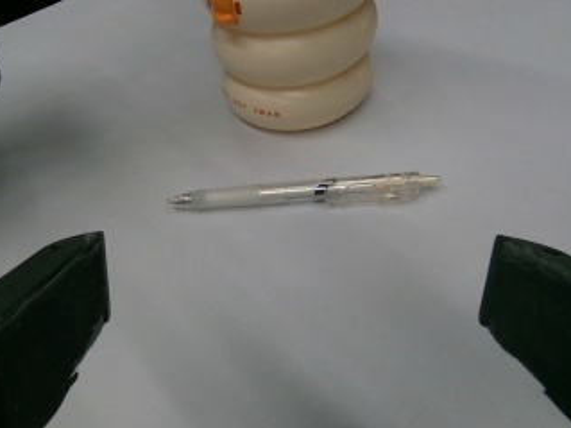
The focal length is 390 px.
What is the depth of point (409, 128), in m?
0.237
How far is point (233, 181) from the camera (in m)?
0.233
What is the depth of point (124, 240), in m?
0.218
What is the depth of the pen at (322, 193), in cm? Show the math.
True span ~ 14.6 cm
Endpoints: (171, 205), (437, 185)
Span in the image = sqrt((437 - 171)**2 + (205 - 185)**2) = 267 px
Depth = focal length * true span / span in the image = 390 * 14.6 / 267 = 21.3 cm
